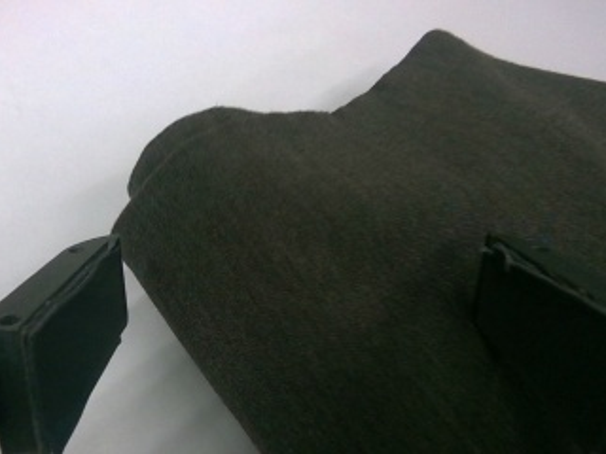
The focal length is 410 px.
please estimate depth for the surface at <519, 23>
Roughly is fine. Tell me briefly. About 287 millimetres.
Depth to the surface at <529, 34>, please. Roughly is fine. Tell me briefly. About 281 millimetres.
Tell me how far it is between the garment seen at <355, 275> and the surface at <480, 384>. Roughly is fine. Tell me briefly. 33 millimetres or so.
Find the distance between the surface at <576, 407> and the camera. Roughly is fine. Tell me briefly. The depth is 71 millimetres.
